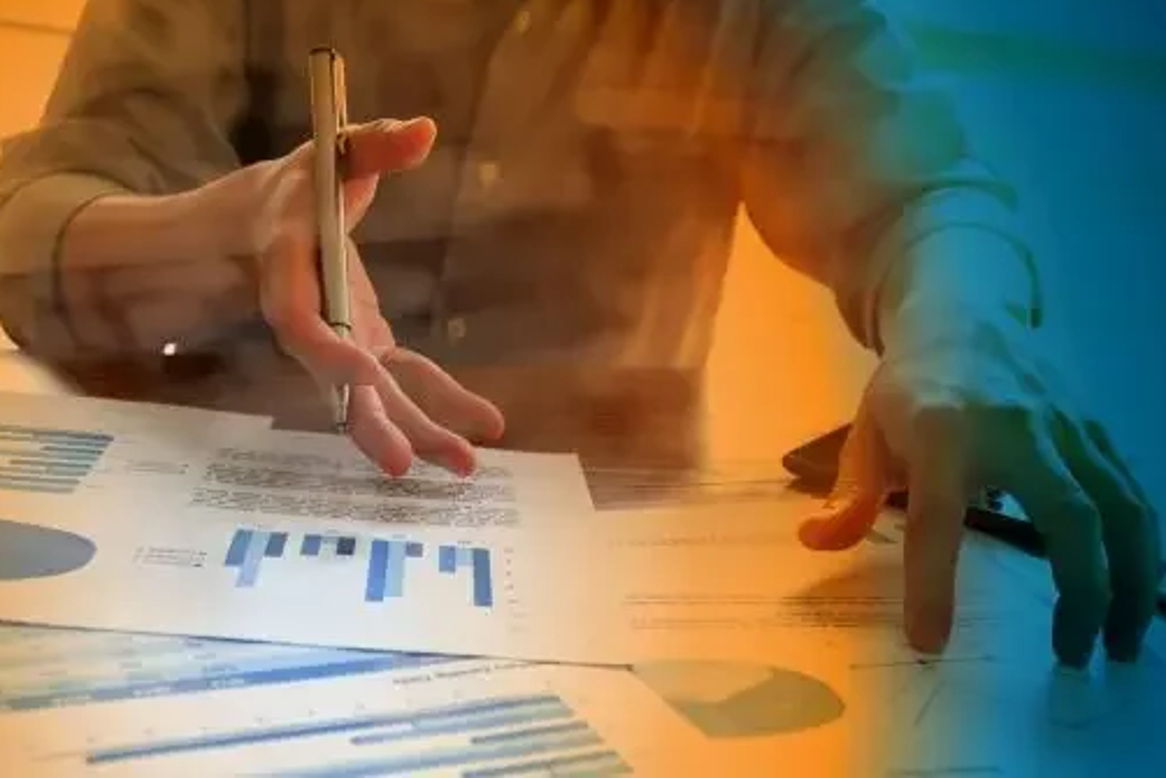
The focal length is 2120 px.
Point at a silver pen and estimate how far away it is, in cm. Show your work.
Position in the image: (333, 200)
Edge pixels: (324, 47), (342, 428)
Size in pixels = sqrt((342 - 324)^2 + (428 - 47)^2) = 381 px
Actual size ≈ 13.5 cm
Distance from the camera = focal length * actual size / size in pixels = 2120 * 13.5 / 381 = 75.1 cm
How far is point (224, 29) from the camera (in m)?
0.795
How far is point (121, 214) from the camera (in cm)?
77.8
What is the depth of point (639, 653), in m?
0.634
